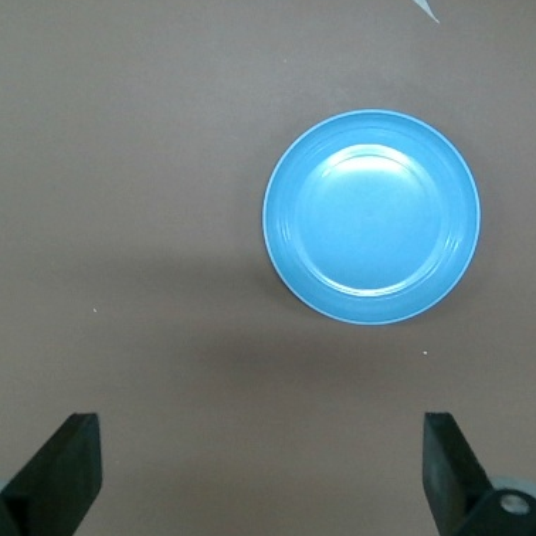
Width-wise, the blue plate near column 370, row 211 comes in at 19.7 centimetres.
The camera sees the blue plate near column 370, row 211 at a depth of 52.0 centimetres.
